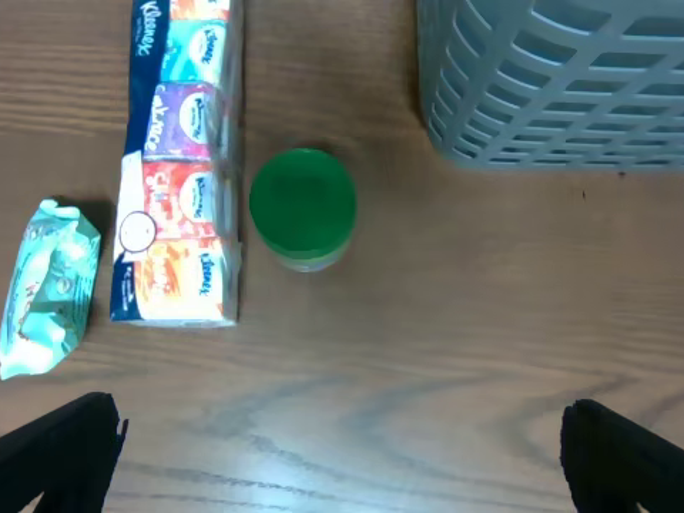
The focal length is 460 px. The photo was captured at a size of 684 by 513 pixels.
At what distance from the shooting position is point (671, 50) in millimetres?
176

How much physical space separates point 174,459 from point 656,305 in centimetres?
38.5

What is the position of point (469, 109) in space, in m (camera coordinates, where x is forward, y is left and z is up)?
(0.262, -0.072, 0.084)

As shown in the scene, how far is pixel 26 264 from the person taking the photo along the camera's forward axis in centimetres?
30.3

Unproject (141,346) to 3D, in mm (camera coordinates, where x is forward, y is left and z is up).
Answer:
(343, 149, -67)

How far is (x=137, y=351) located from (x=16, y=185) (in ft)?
0.54

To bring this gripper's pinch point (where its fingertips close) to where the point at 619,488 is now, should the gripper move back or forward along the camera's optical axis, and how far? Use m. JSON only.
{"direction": "back", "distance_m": 0.018}

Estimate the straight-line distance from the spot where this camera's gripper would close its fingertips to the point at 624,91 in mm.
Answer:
210

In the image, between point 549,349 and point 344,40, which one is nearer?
point 549,349

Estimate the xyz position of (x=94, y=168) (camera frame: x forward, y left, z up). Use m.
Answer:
(0.365, 0.196, 0.070)

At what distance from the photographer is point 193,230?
30.1cm

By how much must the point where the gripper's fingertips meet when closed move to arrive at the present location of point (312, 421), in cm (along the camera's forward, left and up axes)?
(24.3, 2.0, -8.7)

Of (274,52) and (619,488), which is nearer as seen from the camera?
(619,488)

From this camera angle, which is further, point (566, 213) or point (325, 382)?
point (566, 213)

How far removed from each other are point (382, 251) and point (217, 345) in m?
0.14

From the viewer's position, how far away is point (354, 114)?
38.1 centimetres

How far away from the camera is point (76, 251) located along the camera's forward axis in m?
0.32

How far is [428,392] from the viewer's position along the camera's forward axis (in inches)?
13.56

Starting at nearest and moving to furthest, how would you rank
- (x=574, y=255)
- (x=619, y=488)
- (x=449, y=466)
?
1. (x=619, y=488)
2. (x=449, y=466)
3. (x=574, y=255)

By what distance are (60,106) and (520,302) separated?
0.40 metres

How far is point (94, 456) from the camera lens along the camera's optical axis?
88mm

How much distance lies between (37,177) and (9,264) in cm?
7.1

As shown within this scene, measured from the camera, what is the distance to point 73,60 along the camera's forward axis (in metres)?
0.38

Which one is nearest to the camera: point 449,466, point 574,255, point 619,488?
point 619,488

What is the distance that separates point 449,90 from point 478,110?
0.02 meters

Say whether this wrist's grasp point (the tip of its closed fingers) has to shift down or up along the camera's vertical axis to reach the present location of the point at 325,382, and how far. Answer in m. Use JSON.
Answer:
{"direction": "down", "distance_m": 0.060}

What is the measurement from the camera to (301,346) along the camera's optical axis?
1.139 ft
